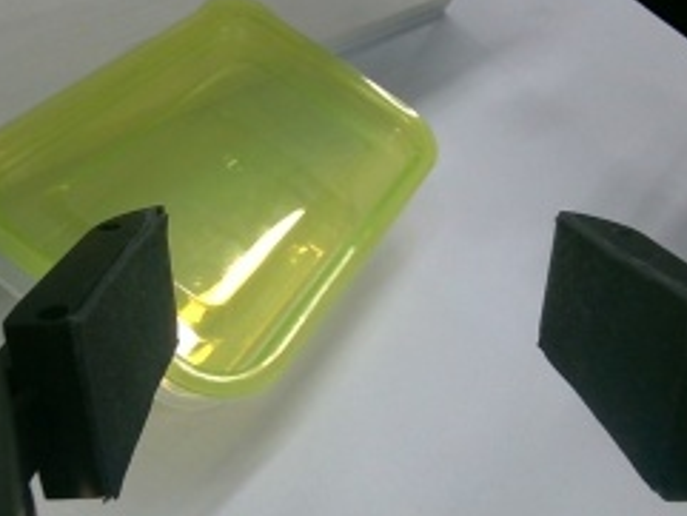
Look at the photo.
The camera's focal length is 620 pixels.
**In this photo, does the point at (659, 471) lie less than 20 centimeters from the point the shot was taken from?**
Yes

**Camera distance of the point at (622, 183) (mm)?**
Relative to the camera, the point at (622, 183) sits at a depth of 370 millimeters.

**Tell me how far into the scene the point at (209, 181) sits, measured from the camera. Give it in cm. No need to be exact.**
The camera sees the point at (209, 181) at a depth of 21 centimeters.

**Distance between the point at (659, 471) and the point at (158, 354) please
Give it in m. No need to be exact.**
The straight-line distance between the point at (659, 471) and the point at (158, 354) is 0.08 meters.

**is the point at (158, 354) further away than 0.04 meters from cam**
Yes

